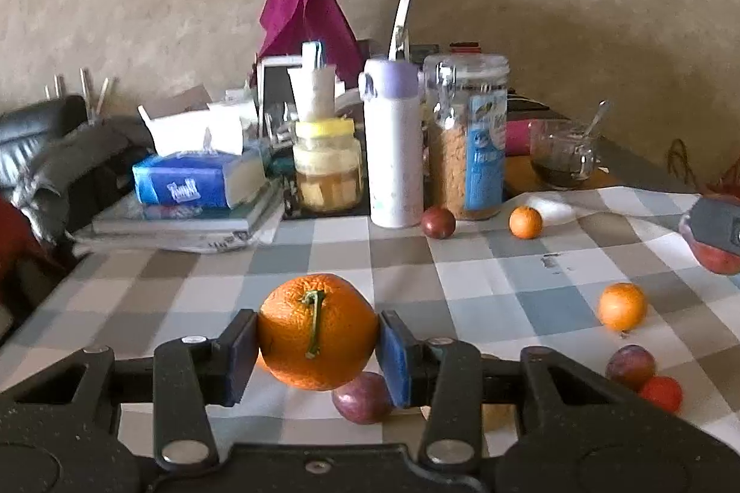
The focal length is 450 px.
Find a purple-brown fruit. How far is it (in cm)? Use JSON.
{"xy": [632, 364], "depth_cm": 22.9}
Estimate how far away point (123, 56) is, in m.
1.574
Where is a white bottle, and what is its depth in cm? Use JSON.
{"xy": [388, 84], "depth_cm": 45.9}
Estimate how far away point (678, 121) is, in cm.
145.8
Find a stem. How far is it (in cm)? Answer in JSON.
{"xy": [314, 296], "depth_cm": 13.3}
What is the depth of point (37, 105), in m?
1.522
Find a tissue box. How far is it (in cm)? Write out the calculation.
Pixel: (211, 179)
Opposite edges: (199, 152), (199, 205)
Size in pixels = 205 - 152 = 53 px
Physical size ≈ 7.0 cm
Depth = focal length · physical size / size in pixels = 450 · 7.0 / 53 = 59.4 cm
